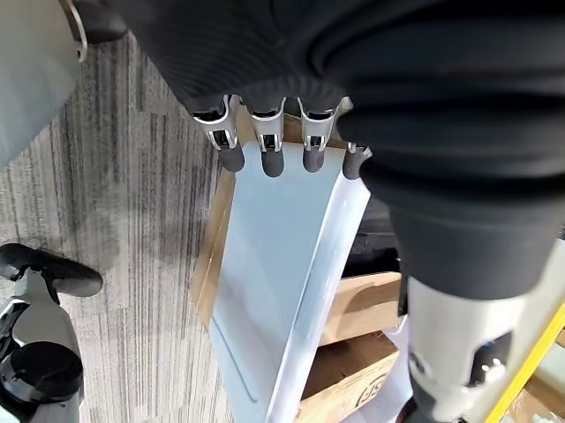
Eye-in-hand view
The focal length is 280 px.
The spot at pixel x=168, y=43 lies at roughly 7 cm from the camera.
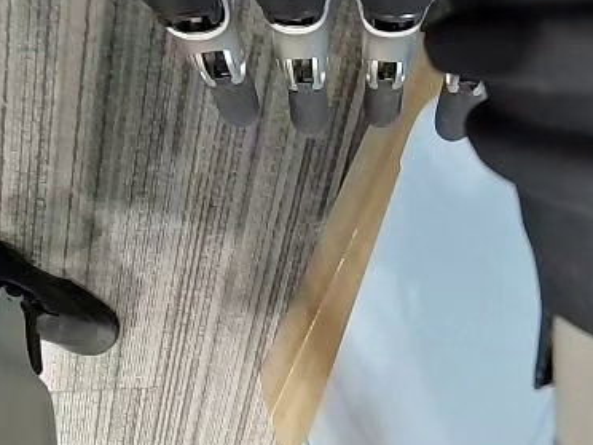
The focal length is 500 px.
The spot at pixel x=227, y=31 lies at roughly 13 cm from the camera.
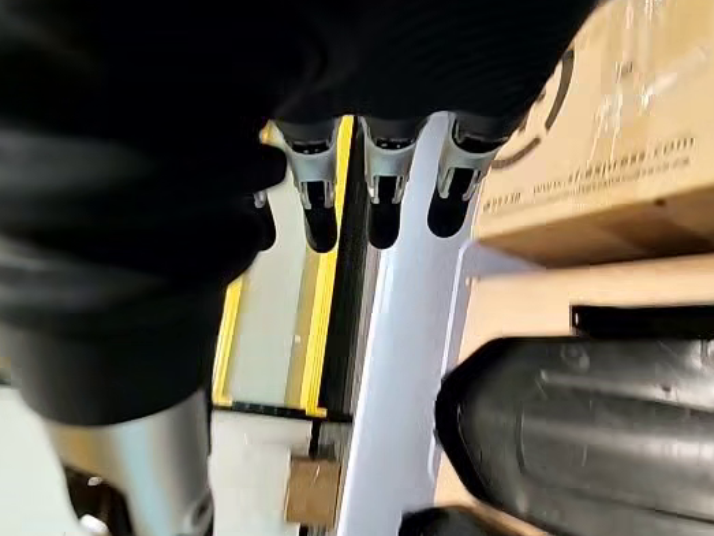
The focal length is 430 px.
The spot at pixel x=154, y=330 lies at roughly 6 cm from the camera.
